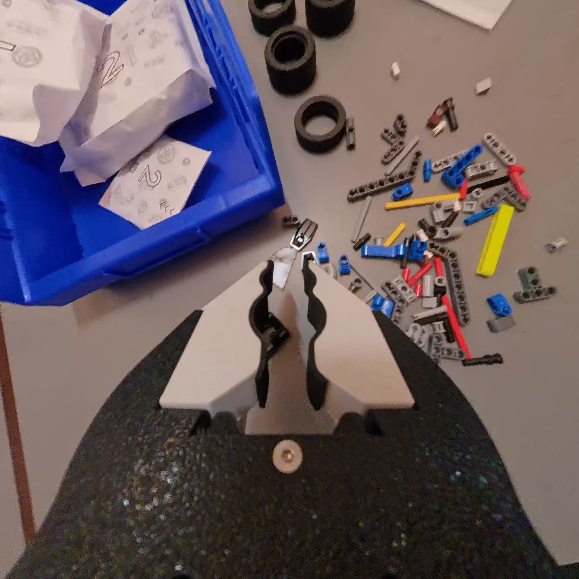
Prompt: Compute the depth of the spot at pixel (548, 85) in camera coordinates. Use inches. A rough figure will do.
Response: 8

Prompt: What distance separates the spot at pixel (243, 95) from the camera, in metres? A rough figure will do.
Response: 0.13

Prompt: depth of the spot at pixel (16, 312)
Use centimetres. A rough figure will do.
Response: 24

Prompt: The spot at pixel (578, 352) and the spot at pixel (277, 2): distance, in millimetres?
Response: 388

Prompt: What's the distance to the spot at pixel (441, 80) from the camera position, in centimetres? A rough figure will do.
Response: 20

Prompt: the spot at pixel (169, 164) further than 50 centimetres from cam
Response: No

